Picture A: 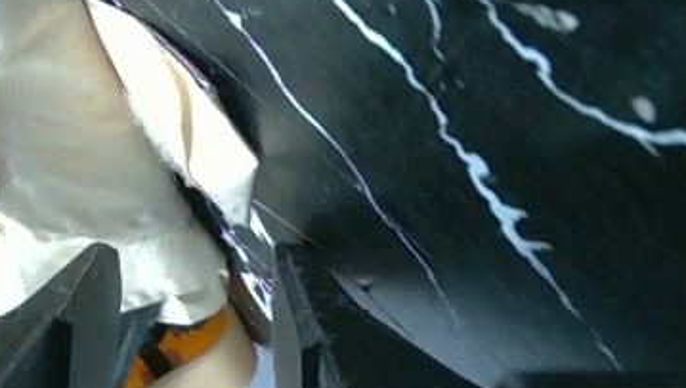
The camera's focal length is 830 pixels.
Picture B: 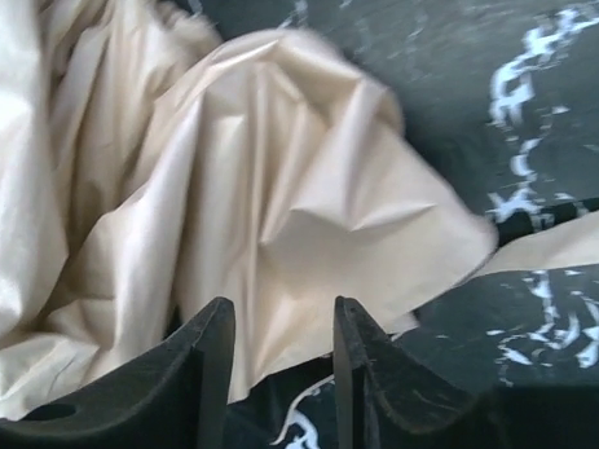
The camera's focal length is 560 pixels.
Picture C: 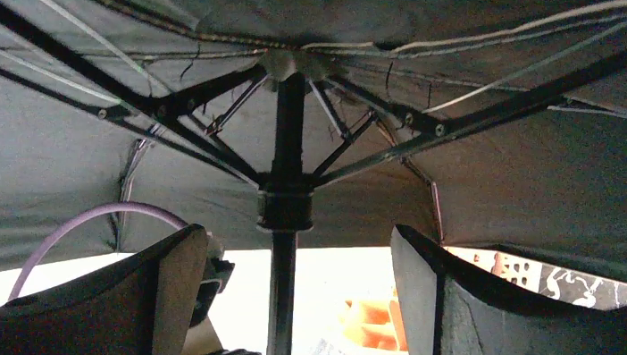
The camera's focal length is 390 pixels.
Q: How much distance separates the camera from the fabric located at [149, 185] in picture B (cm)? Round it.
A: Depth: 18 cm.
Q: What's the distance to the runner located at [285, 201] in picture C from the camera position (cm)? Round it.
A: 15 cm from the camera.
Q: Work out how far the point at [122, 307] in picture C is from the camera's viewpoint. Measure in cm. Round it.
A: The depth is 8 cm.
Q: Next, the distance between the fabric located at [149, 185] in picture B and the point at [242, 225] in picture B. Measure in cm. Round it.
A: About 4 cm.
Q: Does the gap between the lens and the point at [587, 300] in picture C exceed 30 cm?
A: Yep
